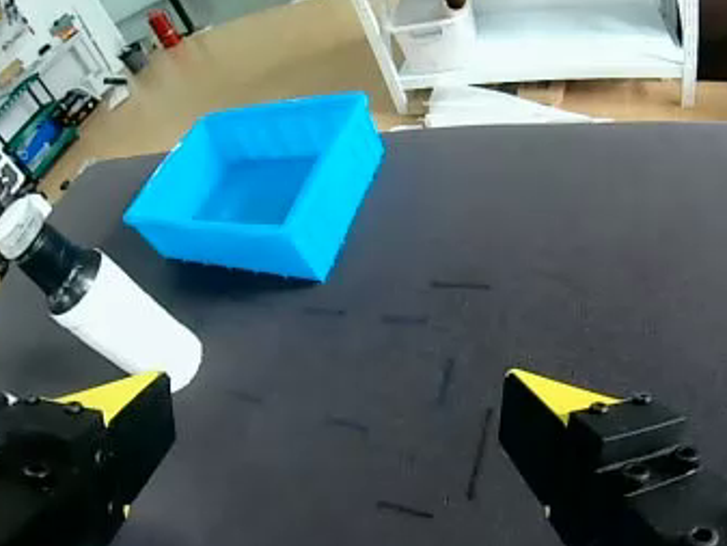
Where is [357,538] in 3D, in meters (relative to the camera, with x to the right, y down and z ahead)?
(-0.003, 0.164, 0.246)

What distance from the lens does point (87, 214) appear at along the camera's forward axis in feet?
2.10

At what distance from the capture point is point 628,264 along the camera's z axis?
0.28 metres

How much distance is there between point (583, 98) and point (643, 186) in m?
1.31

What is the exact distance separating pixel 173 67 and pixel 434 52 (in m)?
2.80

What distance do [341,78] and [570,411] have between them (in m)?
2.33

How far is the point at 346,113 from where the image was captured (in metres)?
0.41

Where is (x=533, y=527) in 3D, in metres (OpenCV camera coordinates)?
(0.094, 0.145, 0.215)

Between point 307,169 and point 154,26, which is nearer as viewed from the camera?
point 307,169

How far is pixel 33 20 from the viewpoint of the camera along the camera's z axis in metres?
3.05

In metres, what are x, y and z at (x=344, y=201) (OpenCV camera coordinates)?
(-0.016, -0.060, 0.382)

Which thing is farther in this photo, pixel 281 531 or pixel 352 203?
pixel 352 203

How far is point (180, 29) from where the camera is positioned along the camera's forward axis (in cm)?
374.3

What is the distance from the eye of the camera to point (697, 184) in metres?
0.29

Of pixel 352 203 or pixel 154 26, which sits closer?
pixel 352 203

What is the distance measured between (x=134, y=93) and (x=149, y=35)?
3.683 feet

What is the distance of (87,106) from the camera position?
11.590 feet

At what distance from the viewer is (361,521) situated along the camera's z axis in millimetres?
252

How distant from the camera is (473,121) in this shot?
1427 millimetres

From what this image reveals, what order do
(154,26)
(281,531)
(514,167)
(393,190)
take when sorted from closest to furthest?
(281,531), (514,167), (393,190), (154,26)

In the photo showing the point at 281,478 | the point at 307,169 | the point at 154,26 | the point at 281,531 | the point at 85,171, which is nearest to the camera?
the point at 281,531

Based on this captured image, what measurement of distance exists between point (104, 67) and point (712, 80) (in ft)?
16.07

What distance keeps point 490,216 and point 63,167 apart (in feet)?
12.41
